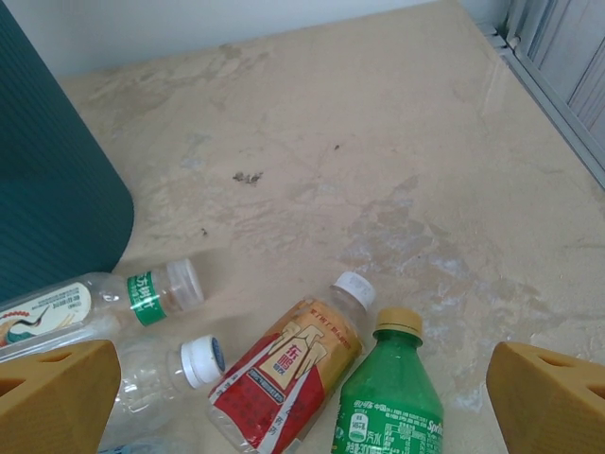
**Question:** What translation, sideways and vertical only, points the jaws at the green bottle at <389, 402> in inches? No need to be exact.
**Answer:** right 2 inches; down 4 inches

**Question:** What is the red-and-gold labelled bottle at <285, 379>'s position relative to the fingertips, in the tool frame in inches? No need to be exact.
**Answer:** left 0 inches; down 4 inches; forward 3 inches

